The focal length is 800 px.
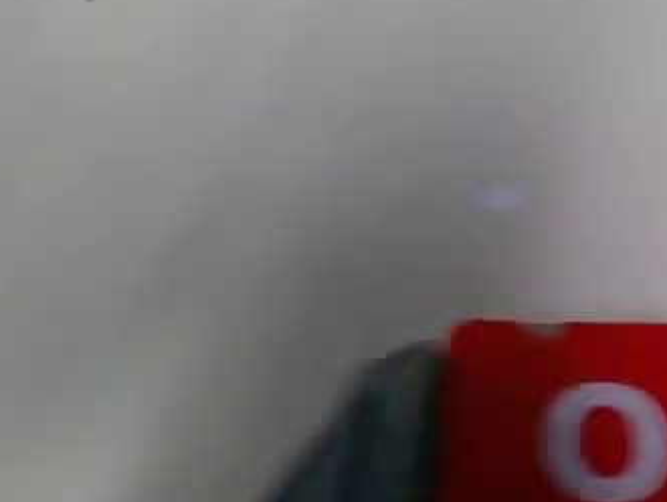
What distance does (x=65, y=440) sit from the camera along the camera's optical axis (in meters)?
0.113

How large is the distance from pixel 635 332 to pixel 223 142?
0.077 m

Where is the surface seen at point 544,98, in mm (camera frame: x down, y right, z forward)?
(-25, 35, 132)

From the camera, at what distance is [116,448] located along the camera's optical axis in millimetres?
111

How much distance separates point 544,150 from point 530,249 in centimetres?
1.9

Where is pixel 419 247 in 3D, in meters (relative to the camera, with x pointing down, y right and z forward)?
(0.000, 0.013, 0.121)

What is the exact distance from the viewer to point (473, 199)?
12.4 cm

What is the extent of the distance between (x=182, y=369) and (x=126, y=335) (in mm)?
11

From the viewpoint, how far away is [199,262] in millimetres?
126

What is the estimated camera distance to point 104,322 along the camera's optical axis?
0.403 feet

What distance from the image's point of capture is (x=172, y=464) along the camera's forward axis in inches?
4.27

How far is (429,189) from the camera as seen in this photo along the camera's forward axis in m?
0.126

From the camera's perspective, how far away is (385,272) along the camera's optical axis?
120 millimetres

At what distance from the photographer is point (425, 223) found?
12.3 cm

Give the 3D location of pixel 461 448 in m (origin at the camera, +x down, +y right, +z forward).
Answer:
(0.022, 0.015, 0.089)

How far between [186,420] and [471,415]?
0.042m

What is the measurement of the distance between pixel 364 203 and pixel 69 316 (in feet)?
0.156
